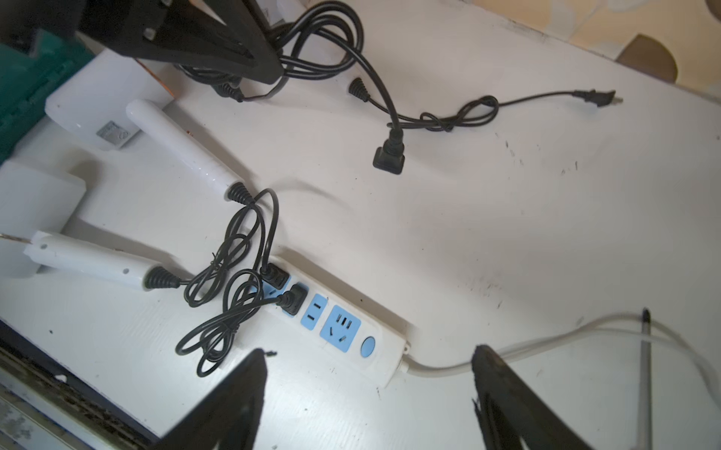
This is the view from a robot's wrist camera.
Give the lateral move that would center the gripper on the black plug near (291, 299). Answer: Left 7.8 centimetres
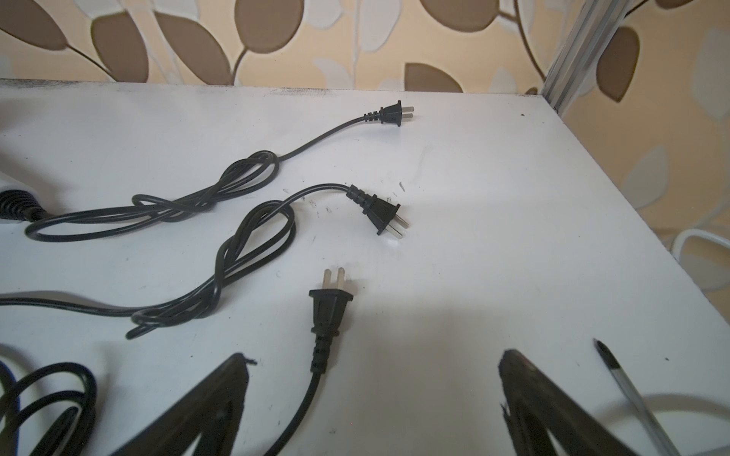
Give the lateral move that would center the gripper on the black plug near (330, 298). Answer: Left 2.7 centimetres
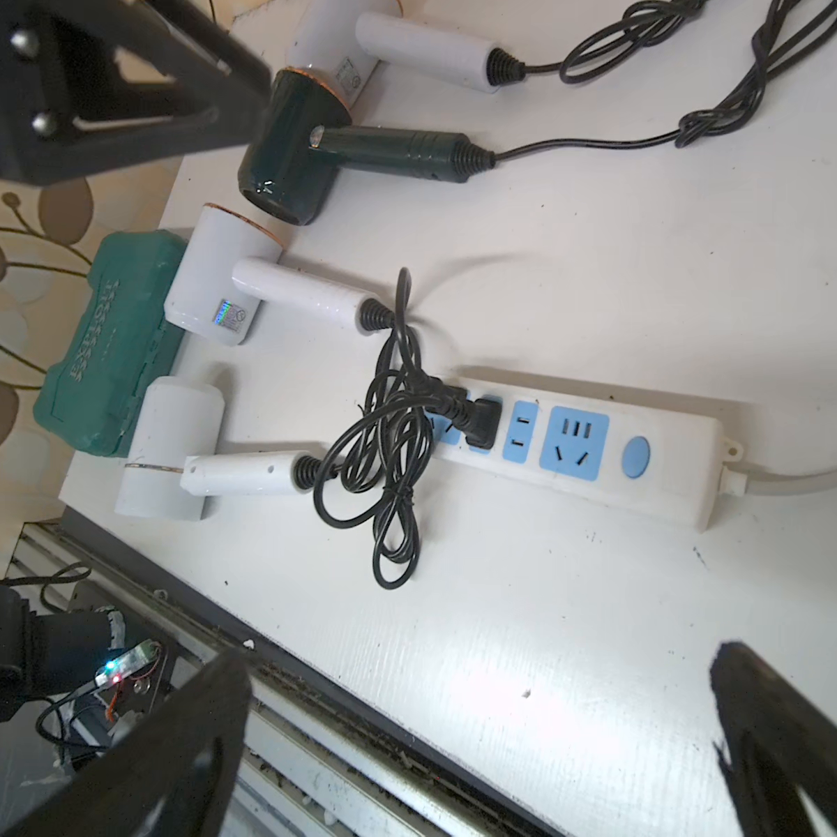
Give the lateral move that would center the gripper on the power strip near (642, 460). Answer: Right 8.2 centimetres
